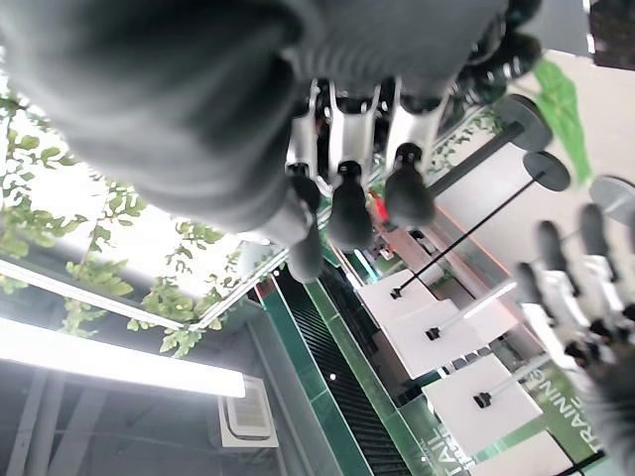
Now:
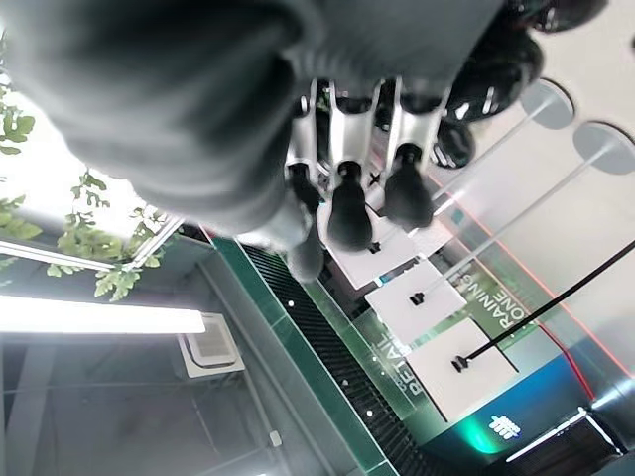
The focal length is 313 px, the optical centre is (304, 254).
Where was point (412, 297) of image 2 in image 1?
[476, 397]
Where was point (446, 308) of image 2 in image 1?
[518, 417]
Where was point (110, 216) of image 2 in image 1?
[190, 281]
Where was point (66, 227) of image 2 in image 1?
[154, 288]
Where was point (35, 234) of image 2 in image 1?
[127, 292]
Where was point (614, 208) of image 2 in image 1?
out of view
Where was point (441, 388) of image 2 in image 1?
out of view
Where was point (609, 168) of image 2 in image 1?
out of view
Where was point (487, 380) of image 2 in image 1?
out of view
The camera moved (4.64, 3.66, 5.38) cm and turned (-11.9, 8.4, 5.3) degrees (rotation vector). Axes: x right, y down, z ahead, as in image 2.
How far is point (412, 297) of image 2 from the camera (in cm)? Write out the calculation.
Same point in image 1: (476, 397)
Lens distortion: small
With the camera's turn undone = (476, 397) rotated by (11.9, -8.4, -5.3) degrees = (420, 306)
Shift in y = 306 - 297 = 9 px, too small to triangulate
Depth ≈ 127.7 cm
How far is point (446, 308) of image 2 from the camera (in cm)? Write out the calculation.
Same point in image 1: (518, 417)
Lens distortion: small
With the camera's turn undone = (518, 417) rotated by (11.9, -8.4, -5.3) degrees = (453, 317)
Shift in y = 317 - 308 = 9 px, too small to triangulate
Depth ≈ 122.8 cm
